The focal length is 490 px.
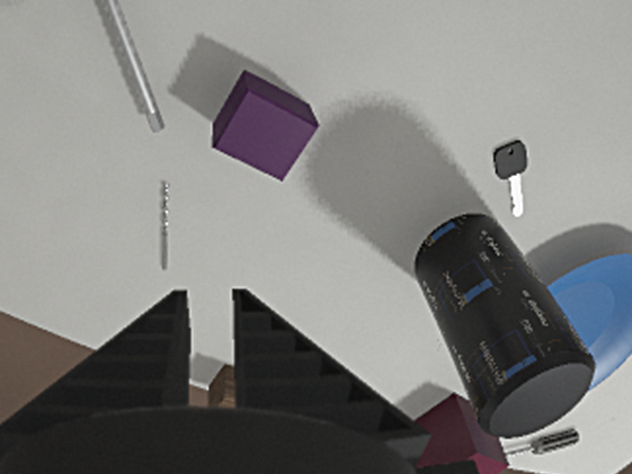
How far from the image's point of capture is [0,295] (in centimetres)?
27.7

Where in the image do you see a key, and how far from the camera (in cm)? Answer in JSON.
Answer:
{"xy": [512, 170], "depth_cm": 28.2}

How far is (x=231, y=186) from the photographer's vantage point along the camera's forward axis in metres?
0.261

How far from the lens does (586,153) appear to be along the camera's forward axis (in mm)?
287

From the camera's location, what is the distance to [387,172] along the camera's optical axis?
27.2 centimetres

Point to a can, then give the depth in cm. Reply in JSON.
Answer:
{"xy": [502, 328], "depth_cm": 22.3}

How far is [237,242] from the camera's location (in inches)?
11.13

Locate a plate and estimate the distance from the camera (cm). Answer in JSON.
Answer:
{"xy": [609, 307], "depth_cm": 37.7}

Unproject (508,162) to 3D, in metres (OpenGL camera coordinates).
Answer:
(0.116, 0.043, -0.278)

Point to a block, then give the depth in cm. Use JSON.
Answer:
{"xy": [264, 125], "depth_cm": 21.1}

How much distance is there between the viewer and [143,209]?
26.0 cm

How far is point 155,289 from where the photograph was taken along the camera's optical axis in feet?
0.962

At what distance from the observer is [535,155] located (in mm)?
281
